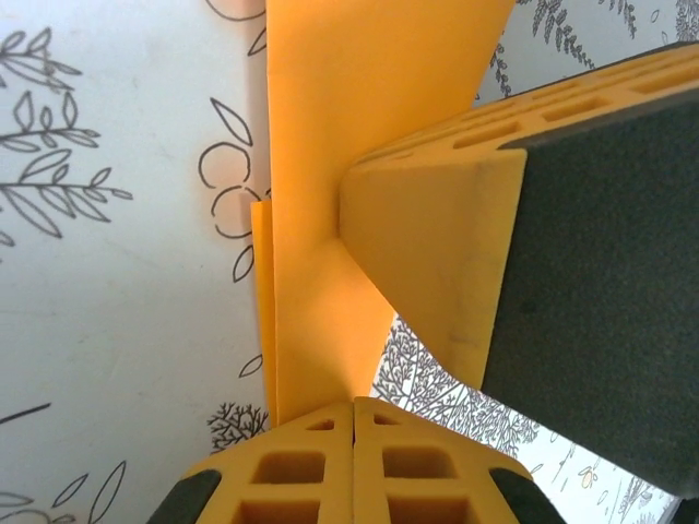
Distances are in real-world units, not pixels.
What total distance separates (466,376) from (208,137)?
0.055 meters

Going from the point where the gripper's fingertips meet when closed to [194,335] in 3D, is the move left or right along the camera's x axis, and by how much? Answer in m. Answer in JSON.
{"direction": "left", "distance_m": 0.028}

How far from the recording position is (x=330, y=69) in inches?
3.03

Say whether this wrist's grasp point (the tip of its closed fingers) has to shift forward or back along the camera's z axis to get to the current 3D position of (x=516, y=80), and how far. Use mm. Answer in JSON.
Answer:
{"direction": "forward", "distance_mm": 19}

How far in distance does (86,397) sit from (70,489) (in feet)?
0.048

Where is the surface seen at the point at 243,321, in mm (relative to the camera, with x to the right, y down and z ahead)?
(-19, 11, 78)

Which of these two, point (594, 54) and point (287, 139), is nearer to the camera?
point (287, 139)

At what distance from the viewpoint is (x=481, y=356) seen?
6.1 centimetres

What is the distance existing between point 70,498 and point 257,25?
0.082 m

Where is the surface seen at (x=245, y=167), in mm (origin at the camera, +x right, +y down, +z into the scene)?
(-17, -16, 74)

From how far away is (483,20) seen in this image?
96 mm

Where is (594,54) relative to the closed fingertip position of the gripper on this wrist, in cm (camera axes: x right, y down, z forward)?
(7.6, -10.0, 4.0)

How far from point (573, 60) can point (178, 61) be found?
0.116 metres

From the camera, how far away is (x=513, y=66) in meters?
0.112

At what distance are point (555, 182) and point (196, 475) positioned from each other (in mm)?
63

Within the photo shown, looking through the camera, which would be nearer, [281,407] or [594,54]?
[281,407]

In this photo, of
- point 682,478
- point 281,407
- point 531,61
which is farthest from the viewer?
point 531,61

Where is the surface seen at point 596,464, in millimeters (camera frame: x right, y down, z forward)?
(107, 86, 181)

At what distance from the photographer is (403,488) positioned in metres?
0.059

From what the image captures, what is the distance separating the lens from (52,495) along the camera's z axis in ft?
0.211

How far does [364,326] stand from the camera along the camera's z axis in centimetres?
9.2

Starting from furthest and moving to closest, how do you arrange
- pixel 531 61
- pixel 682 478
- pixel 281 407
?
pixel 531 61 > pixel 281 407 > pixel 682 478

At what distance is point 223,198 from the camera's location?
0.239 feet

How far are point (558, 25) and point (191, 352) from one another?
0.129 m

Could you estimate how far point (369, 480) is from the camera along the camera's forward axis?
61 mm

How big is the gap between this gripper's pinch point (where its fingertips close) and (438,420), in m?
0.032
